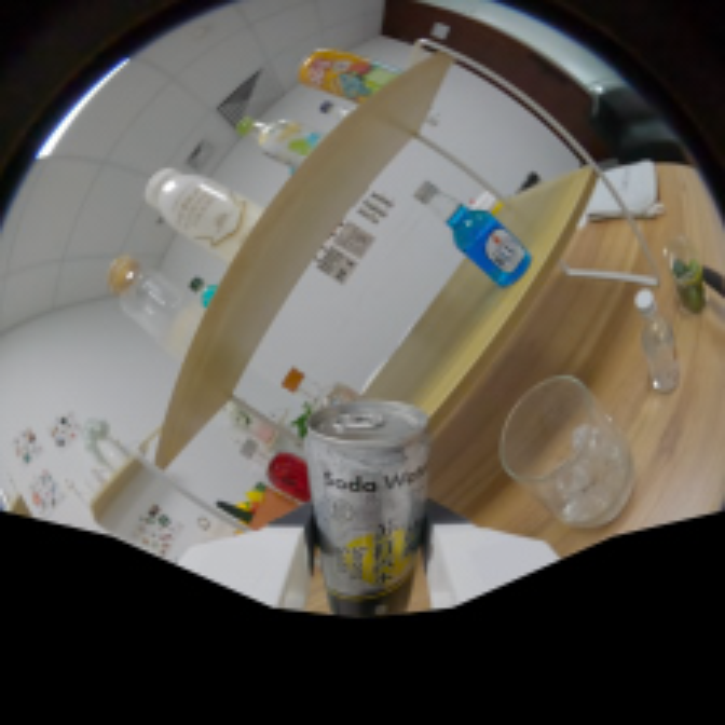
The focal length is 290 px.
The depth of point (234, 490) is 1.08 metres.
Checking point (199, 383) against point (432, 140), the one with less depth is point (199, 383).
Between point (380, 179) and point (302, 182), the one that comes first in depth is point (302, 182).
The distance from the camera to point (244, 464) is 1.27 metres.
